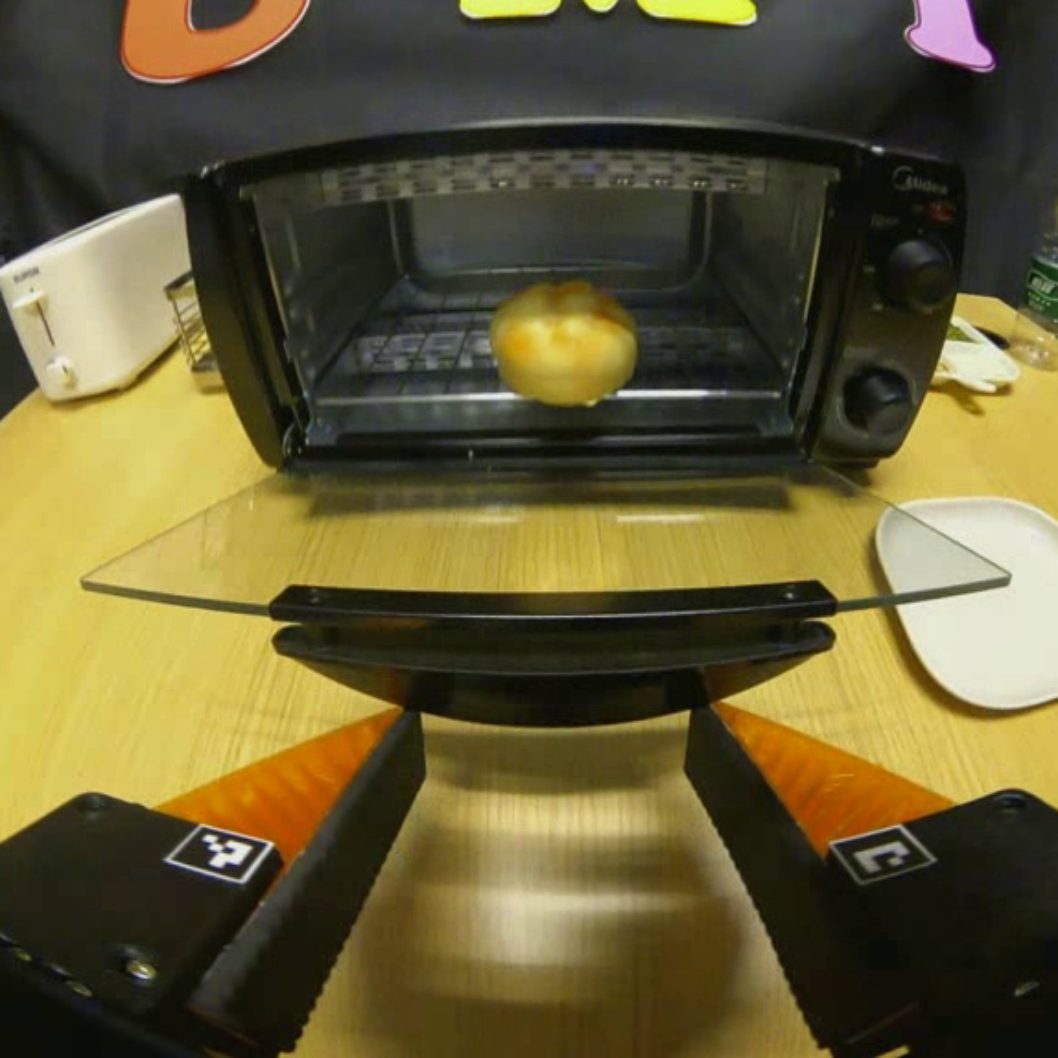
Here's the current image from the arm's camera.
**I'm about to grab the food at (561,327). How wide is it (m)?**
Around 0.060m, I'd say.

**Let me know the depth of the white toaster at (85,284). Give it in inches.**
Roughly 12.2in.

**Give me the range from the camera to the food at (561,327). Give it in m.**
Looks like 0.230m.

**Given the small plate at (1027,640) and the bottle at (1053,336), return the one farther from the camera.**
I think the bottle.

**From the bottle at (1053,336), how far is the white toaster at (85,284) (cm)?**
approx 78.9cm

